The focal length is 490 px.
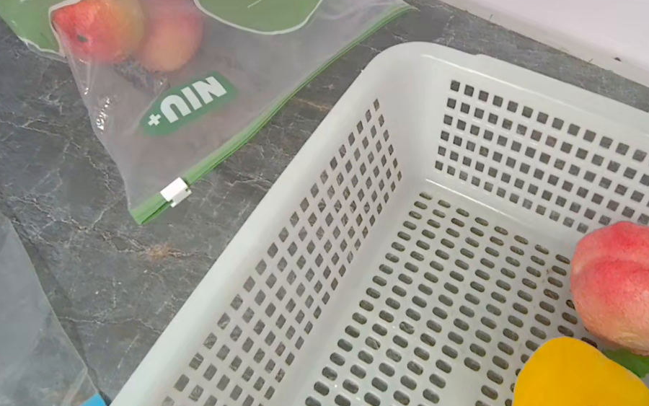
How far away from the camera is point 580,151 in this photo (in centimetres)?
29.8

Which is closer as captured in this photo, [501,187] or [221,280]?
[221,280]

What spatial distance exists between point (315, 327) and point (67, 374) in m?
0.168

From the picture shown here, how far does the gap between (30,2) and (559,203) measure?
46.0 cm

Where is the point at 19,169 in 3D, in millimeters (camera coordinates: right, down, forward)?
(-259, -29, 458)

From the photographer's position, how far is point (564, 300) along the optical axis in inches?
12.81

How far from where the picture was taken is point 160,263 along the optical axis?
0.391 metres

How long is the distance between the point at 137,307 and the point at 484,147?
0.273 metres

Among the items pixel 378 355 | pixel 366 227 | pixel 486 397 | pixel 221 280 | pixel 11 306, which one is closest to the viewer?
pixel 221 280

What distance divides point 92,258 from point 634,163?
39.0 centimetres

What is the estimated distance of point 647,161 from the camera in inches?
10.60

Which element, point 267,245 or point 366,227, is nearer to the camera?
point 267,245

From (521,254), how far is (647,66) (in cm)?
23.2

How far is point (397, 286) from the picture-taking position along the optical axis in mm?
350

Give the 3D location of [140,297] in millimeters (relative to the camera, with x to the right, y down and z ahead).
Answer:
(-131, 62, 380)

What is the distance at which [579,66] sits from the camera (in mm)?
437

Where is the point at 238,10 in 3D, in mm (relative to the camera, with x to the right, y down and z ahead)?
(-72, -157, 424)

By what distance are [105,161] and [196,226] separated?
111 mm

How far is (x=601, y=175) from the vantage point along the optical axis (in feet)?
0.960

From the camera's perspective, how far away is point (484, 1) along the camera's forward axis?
49.5 centimetres

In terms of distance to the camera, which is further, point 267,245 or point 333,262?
point 333,262

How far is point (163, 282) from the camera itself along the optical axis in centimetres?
38.4

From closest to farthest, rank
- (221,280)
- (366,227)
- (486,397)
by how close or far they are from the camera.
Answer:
1. (221,280)
2. (486,397)
3. (366,227)
